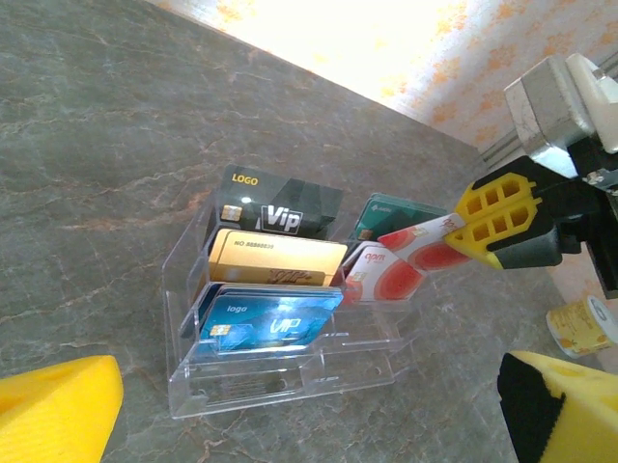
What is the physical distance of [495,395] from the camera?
0.41 m

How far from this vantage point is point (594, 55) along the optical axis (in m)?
0.66

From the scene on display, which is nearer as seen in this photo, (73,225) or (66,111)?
(73,225)

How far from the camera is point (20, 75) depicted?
29.0 cm

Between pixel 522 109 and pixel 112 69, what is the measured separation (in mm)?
341

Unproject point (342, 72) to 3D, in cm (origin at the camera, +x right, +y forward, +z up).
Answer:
(5.9, 58.8, 24.8)

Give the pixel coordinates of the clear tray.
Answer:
(289, 381)

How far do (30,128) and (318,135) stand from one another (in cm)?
30.7

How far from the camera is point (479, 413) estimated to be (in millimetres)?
380

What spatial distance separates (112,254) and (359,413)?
0.727 ft

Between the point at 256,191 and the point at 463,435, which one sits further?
the point at 463,435

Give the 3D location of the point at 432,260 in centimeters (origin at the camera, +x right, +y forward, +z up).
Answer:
(9.5, 28.3, -2.1)

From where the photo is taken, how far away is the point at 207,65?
43.2 cm

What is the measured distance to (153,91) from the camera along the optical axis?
361mm

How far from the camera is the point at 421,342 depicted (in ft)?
1.27

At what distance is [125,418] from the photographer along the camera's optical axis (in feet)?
0.70

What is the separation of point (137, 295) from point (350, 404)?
182 mm

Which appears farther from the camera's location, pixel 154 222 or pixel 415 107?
pixel 415 107
